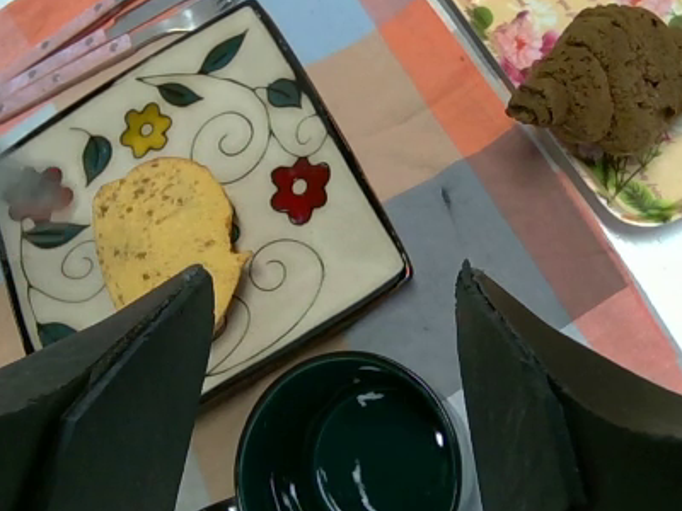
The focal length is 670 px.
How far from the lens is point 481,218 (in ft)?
1.137

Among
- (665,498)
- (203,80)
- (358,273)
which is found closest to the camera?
(665,498)

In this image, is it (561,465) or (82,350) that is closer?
(561,465)

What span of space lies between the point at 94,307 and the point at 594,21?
0.306m

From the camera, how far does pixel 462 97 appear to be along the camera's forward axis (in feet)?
1.201

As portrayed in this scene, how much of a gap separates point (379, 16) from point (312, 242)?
147 mm

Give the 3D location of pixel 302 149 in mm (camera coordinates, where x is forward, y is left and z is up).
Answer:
(374, 21, 60)

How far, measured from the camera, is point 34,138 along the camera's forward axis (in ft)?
1.395

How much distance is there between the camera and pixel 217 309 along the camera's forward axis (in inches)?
13.66

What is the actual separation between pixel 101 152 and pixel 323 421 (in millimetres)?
223

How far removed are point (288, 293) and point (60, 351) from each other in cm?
26.0

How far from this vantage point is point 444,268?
346 millimetres

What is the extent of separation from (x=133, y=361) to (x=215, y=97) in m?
0.329

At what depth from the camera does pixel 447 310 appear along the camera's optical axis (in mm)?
340

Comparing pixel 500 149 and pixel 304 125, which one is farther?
pixel 304 125

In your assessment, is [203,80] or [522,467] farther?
[203,80]

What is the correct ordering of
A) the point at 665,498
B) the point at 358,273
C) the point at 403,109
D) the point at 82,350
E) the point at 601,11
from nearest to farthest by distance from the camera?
the point at 665,498 < the point at 82,350 < the point at 601,11 < the point at 358,273 < the point at 403,109

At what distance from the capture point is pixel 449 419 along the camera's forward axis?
0.250m

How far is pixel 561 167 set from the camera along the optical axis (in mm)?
339

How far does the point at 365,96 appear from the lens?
38.4cm

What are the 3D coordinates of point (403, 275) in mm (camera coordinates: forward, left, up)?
(334, -31, -9)

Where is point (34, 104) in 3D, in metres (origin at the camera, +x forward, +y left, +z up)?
(0.456, 0.210, 0.104)

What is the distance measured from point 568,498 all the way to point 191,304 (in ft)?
0.268
